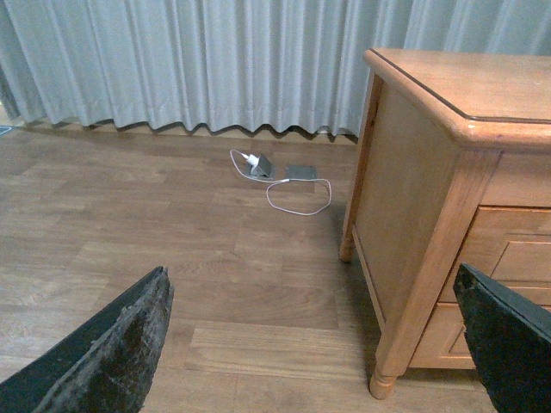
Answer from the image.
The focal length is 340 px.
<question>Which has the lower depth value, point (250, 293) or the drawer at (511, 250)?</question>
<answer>the drawer at (511, 250)</answer>
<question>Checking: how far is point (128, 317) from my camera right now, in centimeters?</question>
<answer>7.6 cm</answer>
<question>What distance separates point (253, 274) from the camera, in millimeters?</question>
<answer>892 mm</answer>
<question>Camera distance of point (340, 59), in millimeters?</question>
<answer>1481 mm</answer>
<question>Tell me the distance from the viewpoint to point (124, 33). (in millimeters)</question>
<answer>1433 mm</answer>
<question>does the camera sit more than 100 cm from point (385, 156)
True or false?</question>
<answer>false</answer>
